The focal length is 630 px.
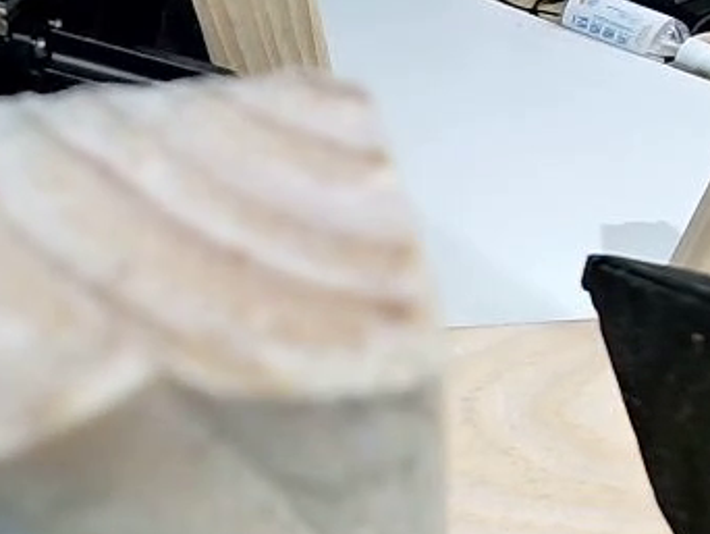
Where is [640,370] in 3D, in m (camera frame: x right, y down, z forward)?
(0.038, 0.014, 0.088)

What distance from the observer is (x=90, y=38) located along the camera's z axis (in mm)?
155

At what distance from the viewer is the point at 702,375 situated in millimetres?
74

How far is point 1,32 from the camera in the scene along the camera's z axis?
0.479 feet

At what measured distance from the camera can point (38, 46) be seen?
14.8 centimetres

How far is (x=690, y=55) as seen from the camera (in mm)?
503

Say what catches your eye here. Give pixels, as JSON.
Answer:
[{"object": "leg", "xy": [125, 258]}]

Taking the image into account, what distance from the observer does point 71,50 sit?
151mm

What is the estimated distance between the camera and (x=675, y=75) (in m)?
0.50

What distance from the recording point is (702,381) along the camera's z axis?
7.4 centimetres
